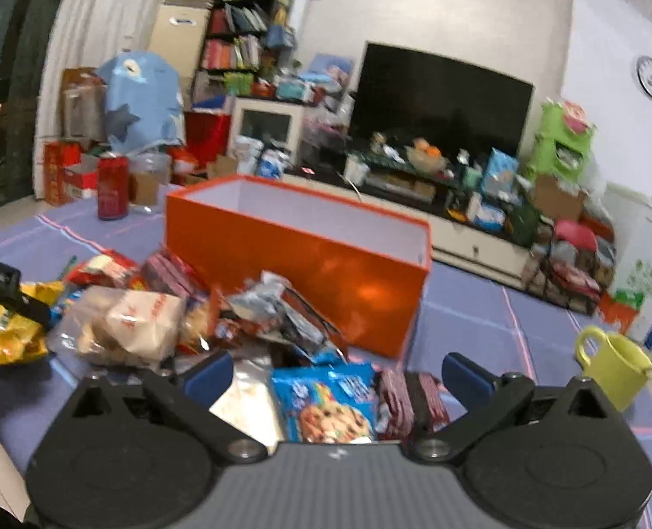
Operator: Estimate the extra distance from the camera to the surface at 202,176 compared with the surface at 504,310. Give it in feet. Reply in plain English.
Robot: The front-to-back separation from the surface at 504,310 back to the surface at 202,176 is 4.0 feet.
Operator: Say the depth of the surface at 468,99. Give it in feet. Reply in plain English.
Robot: The depth of the surface at 468,99 is 5.0 feet.
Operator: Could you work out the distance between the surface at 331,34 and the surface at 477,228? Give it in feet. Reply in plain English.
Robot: The estimated distance from the surface at 477,228 to the surface at 331,34 is 5.8 feet.
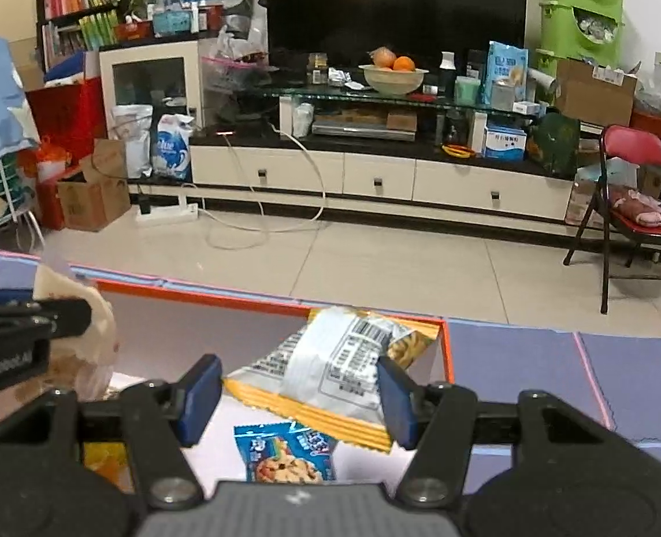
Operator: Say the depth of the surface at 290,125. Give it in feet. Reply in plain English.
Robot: The depth of the surface at 290,125 is 4.7 feet.
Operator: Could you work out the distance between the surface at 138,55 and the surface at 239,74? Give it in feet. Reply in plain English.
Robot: The estimated distance from the surface at 239,74 to the surface at 138,55 is 1.4 feet.
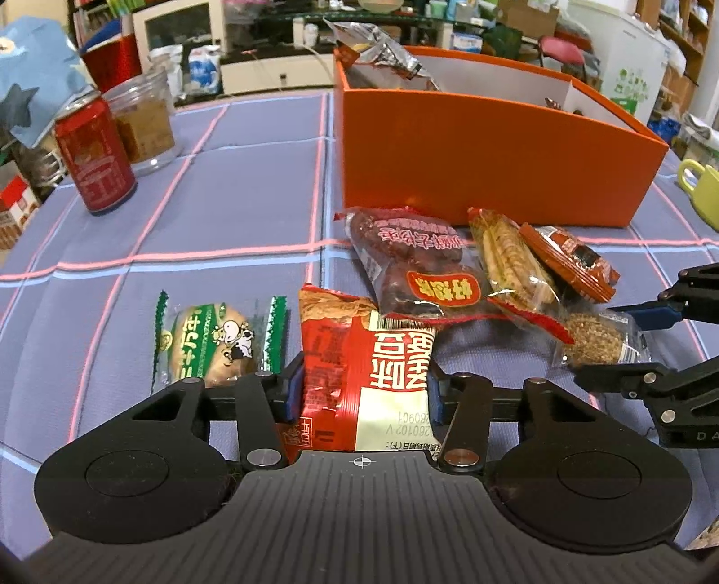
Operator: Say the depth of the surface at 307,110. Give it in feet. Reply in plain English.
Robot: The depth of the surface at 307,110 is 1.3 feet.
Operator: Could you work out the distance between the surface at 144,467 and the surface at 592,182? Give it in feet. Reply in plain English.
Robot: The estimated distance from the surface at 592,182 to the surface at 144,467 is 1.0 feet.
